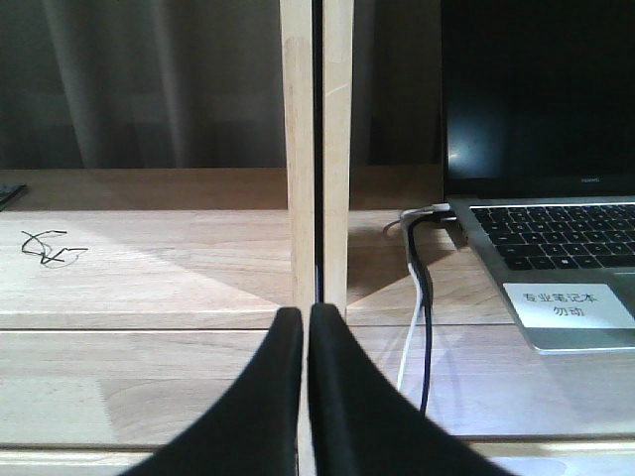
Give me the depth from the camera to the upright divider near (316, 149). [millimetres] 328
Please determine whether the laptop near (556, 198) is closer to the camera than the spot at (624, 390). No.
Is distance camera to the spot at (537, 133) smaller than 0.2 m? No.
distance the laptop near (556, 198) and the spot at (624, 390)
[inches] 7.5
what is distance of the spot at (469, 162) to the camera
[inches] 20.6
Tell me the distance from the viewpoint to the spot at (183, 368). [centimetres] 40.8
